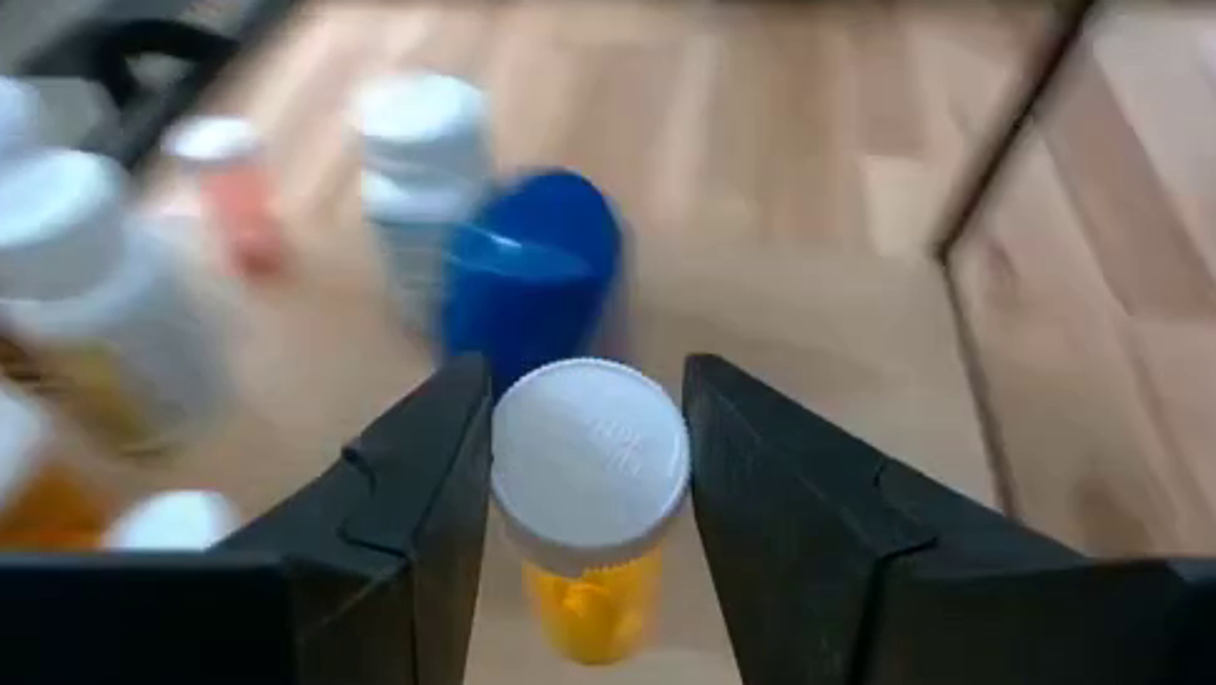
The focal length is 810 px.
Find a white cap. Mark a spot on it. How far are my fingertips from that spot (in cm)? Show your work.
Where the fingertips would meet: at (602, 394), depth ≈ 11.0 cm
White cap: at (590, 435), depth ≈ 10.1 cm
Ahead = object depth − fingertip depth = 10.1 − 11.0 = -0.9 cm
Right of the fingertips ≈ -0.2 cm
Down from the fingertips ≈ 0.4 cm
Distance = √(ahead² + right² + down²) = √((-0.9)² + (-0.2)² + 0.4²) = 1.0 cm
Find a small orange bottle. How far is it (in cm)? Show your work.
Pixel: (216, 144)
Edges: (200, 118), (281, 262)
Span in the image = √((281 − 200)² + (262 − 118)²) = 165 px
Actual span ≈ 6.4 cm
Distance = focal length × actual span ÷ span in the image = 810 × 6.4 ÷ 165 = 31.4 cm
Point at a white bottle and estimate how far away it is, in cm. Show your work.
Pixel: (89, 299)
Edges: (8, 165), (175, 442)
Span in the image = √((175 − 8)² + (442 − 165)²) = 323 px
Actual span ≈ 10.1 cm
Distance = focal length × actual span ÷ span in the image = 810 × 10.1 ÷ 323 = 25.3 cm
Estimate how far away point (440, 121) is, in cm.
24.9
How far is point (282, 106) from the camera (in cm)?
51.0
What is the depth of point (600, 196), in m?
0.200
